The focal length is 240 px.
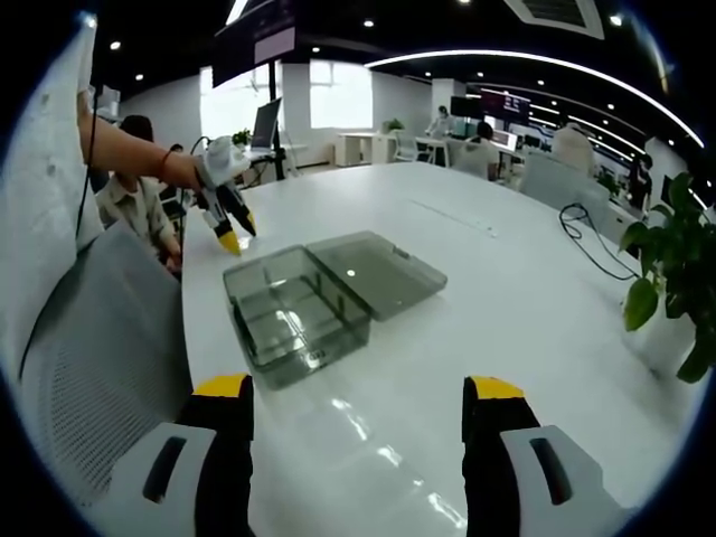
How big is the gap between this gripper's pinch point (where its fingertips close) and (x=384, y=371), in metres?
0.094

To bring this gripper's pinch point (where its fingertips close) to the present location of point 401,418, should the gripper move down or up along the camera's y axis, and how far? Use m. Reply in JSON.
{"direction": "down", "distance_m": 0.059}

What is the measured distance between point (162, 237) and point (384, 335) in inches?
39.29

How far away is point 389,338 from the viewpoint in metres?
0.245

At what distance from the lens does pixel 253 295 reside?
29.6 cm

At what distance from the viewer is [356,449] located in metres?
0.149

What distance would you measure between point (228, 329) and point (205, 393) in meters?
0.190

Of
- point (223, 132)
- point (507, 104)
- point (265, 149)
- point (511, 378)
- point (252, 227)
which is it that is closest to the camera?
point (511, 378)

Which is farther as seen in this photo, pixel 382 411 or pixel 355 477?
pixel 382 411

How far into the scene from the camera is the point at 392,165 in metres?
1.079

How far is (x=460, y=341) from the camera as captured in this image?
0.236m

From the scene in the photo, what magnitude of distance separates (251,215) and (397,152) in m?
3.556

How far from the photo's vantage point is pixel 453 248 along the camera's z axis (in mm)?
400

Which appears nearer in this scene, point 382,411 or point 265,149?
point 382,411

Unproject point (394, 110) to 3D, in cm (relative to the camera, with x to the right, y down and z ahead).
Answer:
(88.9, -413.2, 489.3)

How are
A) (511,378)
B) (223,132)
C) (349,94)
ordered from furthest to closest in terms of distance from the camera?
(349,94) → (223,132) → (511,378)

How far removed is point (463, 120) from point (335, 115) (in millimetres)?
2878

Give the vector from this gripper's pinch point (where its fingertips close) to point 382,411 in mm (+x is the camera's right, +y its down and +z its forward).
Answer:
(16, 55, 53)

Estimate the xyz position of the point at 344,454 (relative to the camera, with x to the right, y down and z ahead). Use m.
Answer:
(-0.012, 0.140, 0.145)

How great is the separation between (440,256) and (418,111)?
6.657 metres

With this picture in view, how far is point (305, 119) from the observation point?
4.121 meters

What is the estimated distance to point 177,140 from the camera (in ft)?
9.785

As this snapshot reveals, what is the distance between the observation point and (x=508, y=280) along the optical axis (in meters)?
0.325

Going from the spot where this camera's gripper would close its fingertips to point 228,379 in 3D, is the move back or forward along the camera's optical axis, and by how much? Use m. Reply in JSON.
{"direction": "back", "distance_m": 0.034}

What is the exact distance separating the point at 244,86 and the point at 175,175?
16.085ft

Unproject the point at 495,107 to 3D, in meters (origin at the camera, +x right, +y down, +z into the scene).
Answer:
(1.473, -1.804, 1.779)
